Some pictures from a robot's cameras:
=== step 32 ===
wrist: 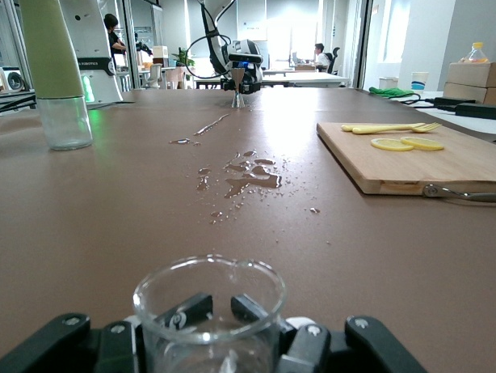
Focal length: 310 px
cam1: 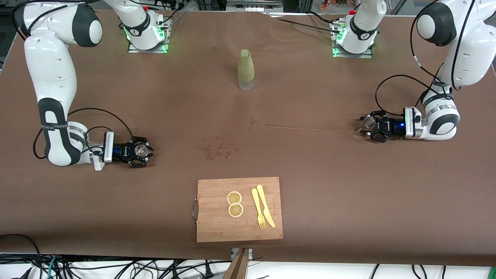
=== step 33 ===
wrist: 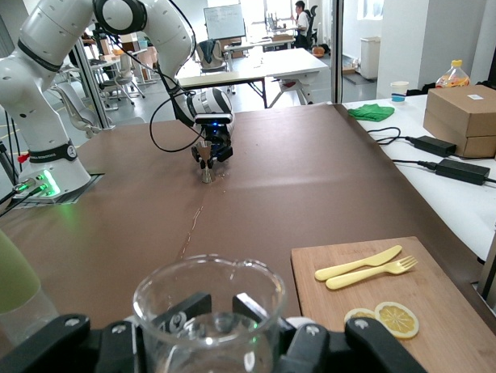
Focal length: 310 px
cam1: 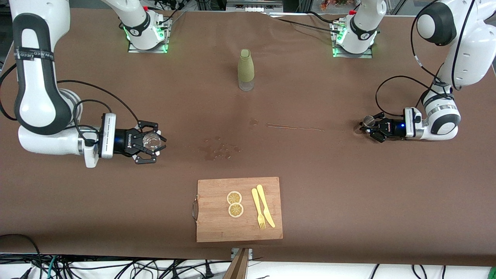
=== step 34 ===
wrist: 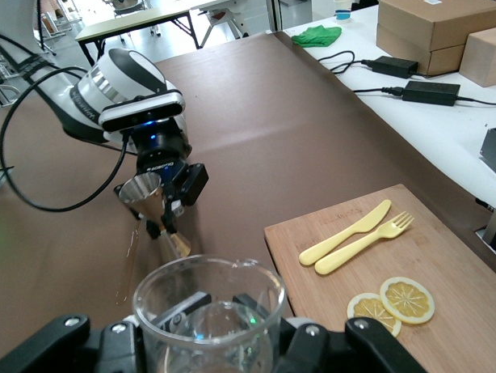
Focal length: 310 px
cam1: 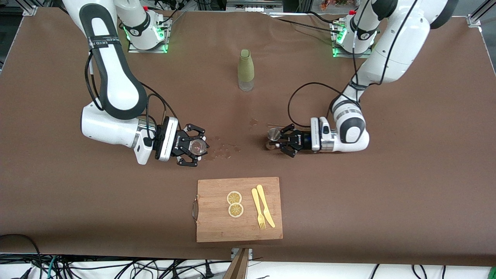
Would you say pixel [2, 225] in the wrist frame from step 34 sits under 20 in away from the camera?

No

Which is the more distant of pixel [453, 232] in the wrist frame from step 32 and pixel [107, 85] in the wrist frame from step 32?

Pixel [107, 85] in the wrist frame from step 32

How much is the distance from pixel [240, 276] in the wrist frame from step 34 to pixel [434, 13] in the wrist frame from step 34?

34.1 in

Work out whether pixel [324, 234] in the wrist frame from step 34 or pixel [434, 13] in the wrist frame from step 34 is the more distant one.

Pixel [434, 13] in the wrist frame from step 34

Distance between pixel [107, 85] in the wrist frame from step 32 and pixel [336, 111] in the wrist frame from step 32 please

28.5 in

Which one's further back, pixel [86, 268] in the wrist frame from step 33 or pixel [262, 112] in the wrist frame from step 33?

Pixel [262, 112] in the wrist frame from step 33

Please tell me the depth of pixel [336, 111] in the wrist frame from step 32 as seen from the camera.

34.6 in

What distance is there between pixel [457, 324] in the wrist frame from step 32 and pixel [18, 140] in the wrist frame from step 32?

27.6 in

